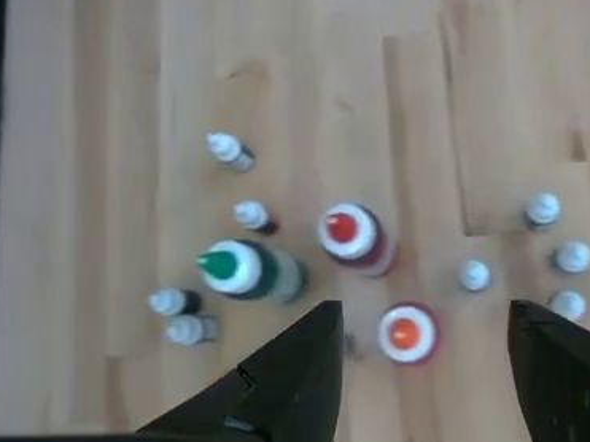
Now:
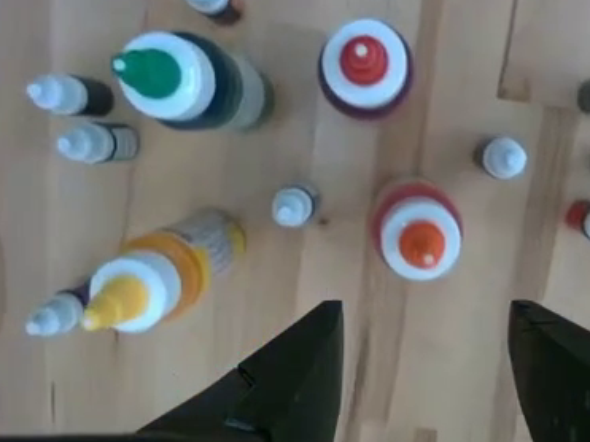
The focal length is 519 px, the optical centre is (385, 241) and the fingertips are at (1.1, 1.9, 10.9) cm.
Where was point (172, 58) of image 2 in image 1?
[231, 252]
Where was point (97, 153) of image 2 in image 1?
[194, 335]
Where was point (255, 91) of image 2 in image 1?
[292, 270]
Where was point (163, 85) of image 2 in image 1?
[227, 268]
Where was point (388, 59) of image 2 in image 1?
[359, 224]
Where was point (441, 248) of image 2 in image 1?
[419, 334]
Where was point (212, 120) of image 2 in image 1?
[264, 289]
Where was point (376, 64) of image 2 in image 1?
[349, 226]
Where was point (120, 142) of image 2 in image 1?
[208, 326]
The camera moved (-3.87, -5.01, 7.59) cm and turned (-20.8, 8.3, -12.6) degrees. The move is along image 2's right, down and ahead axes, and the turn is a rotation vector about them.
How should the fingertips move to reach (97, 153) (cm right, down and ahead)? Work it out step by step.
Match in image 1: (194, 335)
Lens distortion: small
Without the rotation = (194, 335) rotated by (20.8, -8.3, 12.6) degrees = (103, 88)
Shift in y = 88 − 153 = -65 px
Pixels from centre = 88 − 241 = -153 px
Depth = (focal length × move down − pixels from centre × move ahead) / shift = (519 × (-5.01) − (-153) × 7.59) / (-65) = (-2600.19 − (-1161.27)) / (-65) = -1438.92 / (-65) = 22.1 cm
Right of the camera = (x − centre x) × depth / focal length = (97 − 385) × 22.1 / 519 = -12.3 cm
Down from the camera = (y − centre y) × depth / focal length = (153 − 241) × 22.1 / 519 = -3.7 cm
Offset = (right, down, depth) − fingertips = (-12.3, -3.7, 22.1) − (1.1, 1.9, 10.9) = (-13.4, -5.6, 11.2) cm
Between the fingers? no
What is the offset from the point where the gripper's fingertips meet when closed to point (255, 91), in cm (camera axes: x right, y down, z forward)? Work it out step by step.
Match in image 1: (292, 270)
Lens distortion: small
Without the rotation = (292, 270) rotated by (20.8, -8.3, 12.6) degrees = (221, 42)
Shift in y = 42 − 91 = -49 px
Pixels from centre = 42 − 241 = -199 px
Depth = (focal length × move down − pixels from centre × move ahead) / shift = (519 × (-5.01) − (-199) × 7.59) / (-49) = (-2600.19 − (-1510.41)) / (-49) = -1089.78 / (-49) = 22.2 cm
Right of the camera = (x − centre x) × depth / focal length = (255 − 385) × 22.2 / 519 = -5.6 cm
Down from the camera = (y − centre y) × depth / focal length = (91 − 241) × 22.2 / 519 = -6.4 cm
Offset = (right, down, depth) − fingertips = (-5.6, -6.4, 22.2) − (1.1, 1.9, 10.9) = (-6.7, -8.3, 11.3) cm
Between the fingers? no
